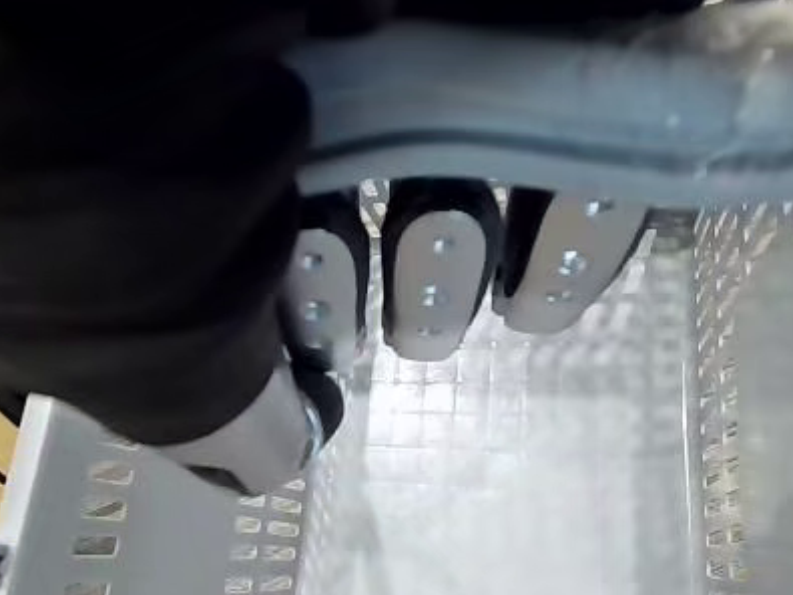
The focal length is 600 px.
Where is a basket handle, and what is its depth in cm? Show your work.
Pixel: (657, 85)
Endpoints: (635, 37), (648, 203)
Size in the image = sqrt((648 - 635)^2 + (203 - 37)^2) = 167 px
Real size ≈ 1.7 cm
Depth = focal length * real size / size in the image = 600 * 1.7 / 167 = 6.1 cm
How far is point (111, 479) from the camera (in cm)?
22.8
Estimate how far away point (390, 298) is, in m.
0.097
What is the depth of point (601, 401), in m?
0.318
